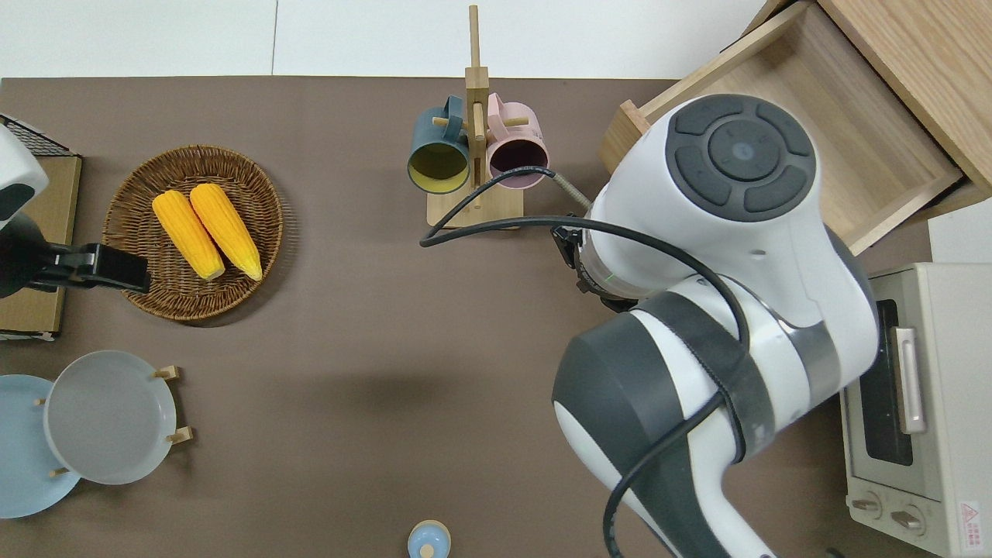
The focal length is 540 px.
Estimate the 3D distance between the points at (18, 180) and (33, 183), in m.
0.009
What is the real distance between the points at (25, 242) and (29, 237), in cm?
0.5
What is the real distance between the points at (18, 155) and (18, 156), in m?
0.001
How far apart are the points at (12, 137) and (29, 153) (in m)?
0.015
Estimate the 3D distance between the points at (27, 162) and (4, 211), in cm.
3.6
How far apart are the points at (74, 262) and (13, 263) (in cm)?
4.2
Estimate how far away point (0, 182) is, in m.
0.344
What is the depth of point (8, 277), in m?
0.393
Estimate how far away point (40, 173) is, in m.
0.358
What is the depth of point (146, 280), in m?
0.519
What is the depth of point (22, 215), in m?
0.411
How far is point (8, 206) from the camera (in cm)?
35.5
